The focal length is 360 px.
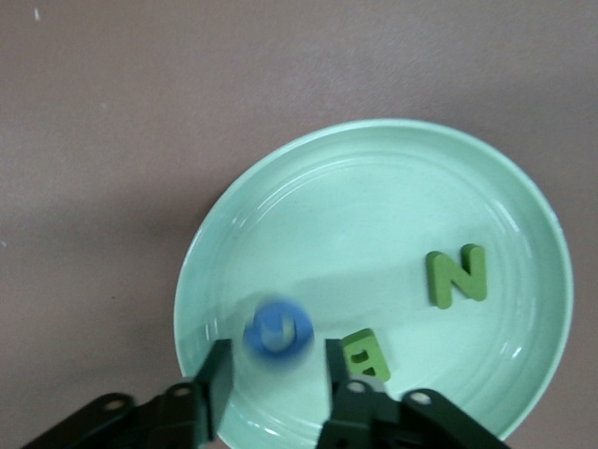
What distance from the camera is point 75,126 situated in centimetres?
17.3

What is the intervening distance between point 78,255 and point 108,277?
0.018 meters

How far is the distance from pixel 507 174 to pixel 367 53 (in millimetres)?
88

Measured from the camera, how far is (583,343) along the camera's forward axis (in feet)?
0.707

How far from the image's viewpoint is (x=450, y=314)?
0.202 metres

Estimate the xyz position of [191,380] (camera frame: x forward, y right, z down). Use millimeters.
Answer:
(124, -38, 53)

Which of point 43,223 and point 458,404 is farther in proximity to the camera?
point 458,404

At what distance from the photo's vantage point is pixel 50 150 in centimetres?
17.4

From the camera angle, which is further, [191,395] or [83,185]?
[83,185]

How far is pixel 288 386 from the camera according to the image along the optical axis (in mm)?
203

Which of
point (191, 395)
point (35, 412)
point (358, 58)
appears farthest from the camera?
point (35, 412)

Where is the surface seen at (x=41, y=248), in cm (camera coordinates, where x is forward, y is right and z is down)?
(18.3, -13.3, 1.1)

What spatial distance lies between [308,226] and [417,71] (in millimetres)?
94

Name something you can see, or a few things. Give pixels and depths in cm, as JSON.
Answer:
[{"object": "pale green plate", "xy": [374, 187], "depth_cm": 18.5}, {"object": "round blue letter", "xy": [277, 328], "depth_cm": 18.9}]

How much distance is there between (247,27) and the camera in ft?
0.557

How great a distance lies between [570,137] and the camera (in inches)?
7.48

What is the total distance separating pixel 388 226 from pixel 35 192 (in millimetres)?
179

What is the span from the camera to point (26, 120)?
0.171 meters
